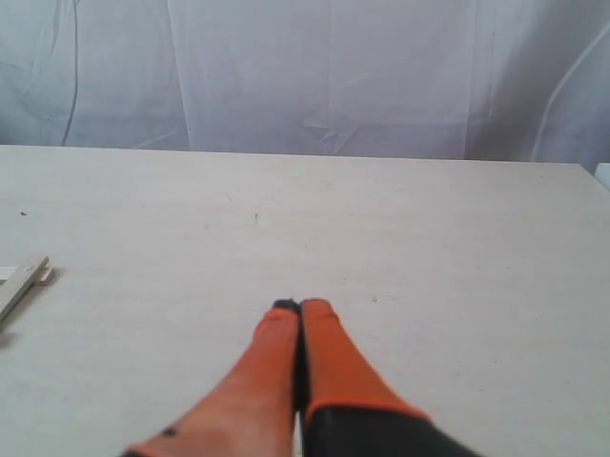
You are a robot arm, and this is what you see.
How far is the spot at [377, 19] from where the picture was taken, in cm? Close to 71.3 cm.
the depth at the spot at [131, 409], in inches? Roughly 12.5 in from the viewpoint.
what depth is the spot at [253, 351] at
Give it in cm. Somewhere near 8.9 cm.
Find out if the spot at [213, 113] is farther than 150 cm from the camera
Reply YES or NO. NO
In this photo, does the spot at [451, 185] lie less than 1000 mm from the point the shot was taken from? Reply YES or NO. YES
